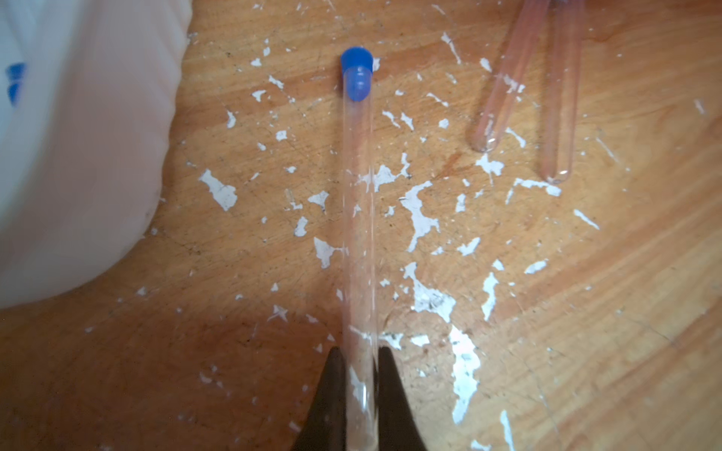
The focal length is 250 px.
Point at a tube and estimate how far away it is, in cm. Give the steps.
Location: (359, 348)
Edge pixels: (343, 249), (373, 249)
Size in pixels = 373 − 343 = 30 px
Actual size ≈ 1.4 cm
Distance = focal length × actual size ÷ size in pixels = 250 × 1.4 ÷ 30 = 11.7 cm
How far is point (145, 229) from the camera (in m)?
0.104
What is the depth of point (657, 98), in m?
0.183
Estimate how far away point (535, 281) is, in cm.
13.7
